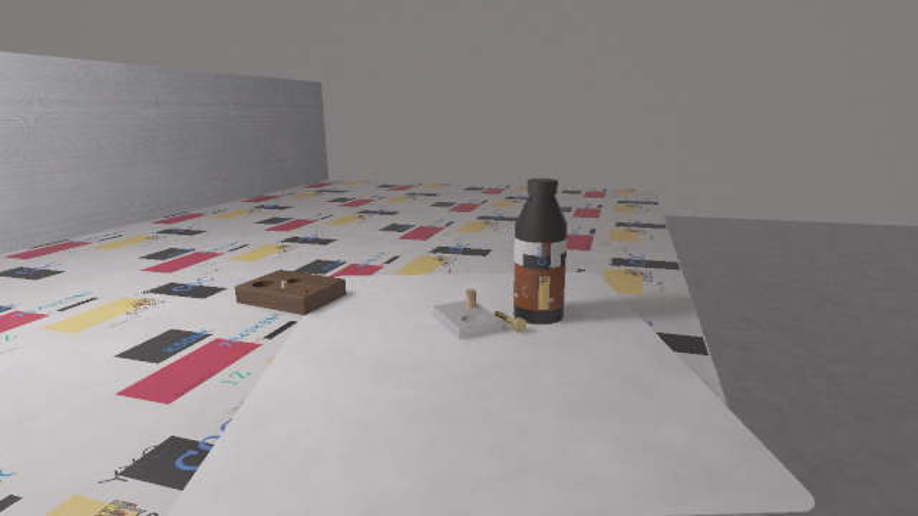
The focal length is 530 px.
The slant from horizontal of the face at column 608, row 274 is 1 deg.
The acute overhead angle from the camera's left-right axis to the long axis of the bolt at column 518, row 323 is 58 deg.
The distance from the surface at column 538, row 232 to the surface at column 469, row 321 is 4.4 inches.
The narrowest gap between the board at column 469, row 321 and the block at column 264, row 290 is 5.0 inches.
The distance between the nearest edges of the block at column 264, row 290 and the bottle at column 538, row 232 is 8.1 inches.
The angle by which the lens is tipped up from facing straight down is 75 deg.
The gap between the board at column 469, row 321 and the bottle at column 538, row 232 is 1.1 inches.
